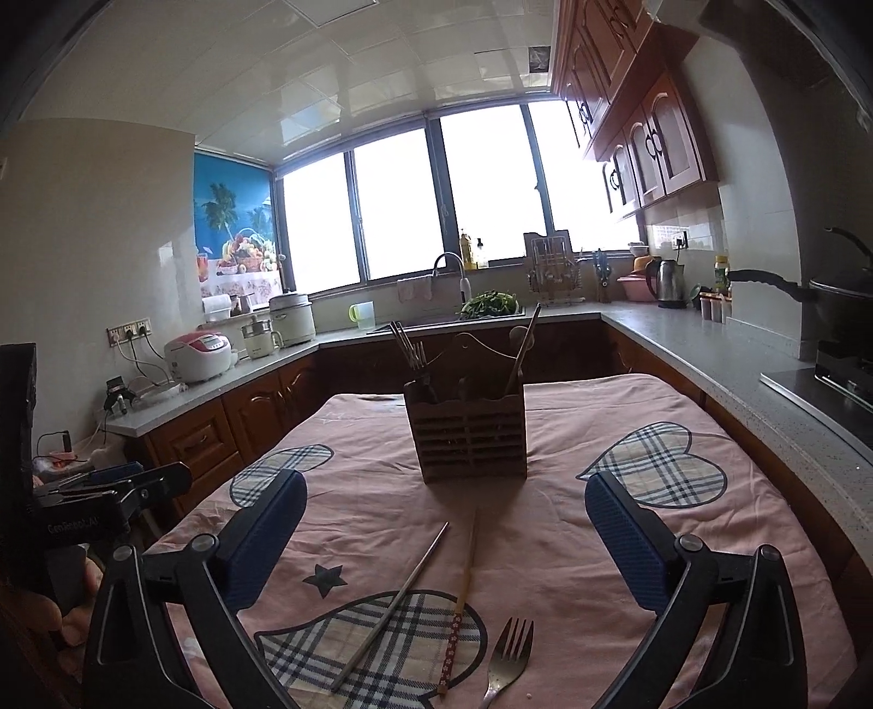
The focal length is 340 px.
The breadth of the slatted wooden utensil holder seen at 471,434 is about 5.7 inches.
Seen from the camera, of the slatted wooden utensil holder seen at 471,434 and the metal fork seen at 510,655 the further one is the slatted wooden utensil holder.
